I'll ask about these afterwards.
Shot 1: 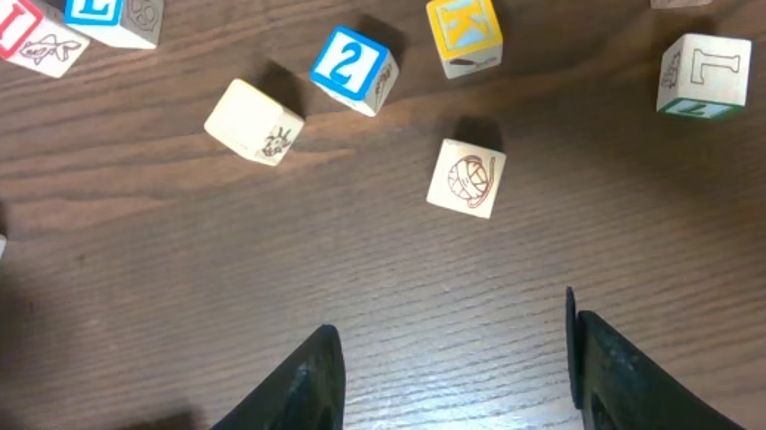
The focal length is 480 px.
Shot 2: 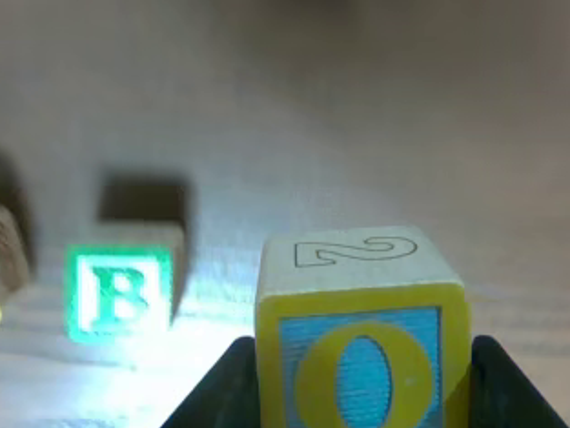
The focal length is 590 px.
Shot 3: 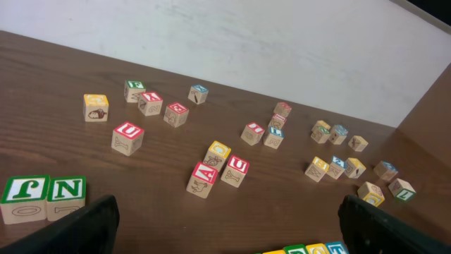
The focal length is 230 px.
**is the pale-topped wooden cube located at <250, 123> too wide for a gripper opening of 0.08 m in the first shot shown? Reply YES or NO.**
NO.

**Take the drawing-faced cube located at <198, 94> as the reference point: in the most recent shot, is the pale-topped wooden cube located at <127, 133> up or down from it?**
down

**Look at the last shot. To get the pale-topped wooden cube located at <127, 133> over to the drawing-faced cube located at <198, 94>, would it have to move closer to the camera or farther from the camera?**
farther

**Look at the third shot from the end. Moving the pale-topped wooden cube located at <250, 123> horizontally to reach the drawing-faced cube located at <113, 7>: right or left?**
left

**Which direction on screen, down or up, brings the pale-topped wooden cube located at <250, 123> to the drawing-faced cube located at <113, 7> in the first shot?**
up

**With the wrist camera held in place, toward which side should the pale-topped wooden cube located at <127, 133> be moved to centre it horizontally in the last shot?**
right

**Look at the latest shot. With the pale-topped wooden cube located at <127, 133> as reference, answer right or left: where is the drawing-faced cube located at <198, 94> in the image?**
right

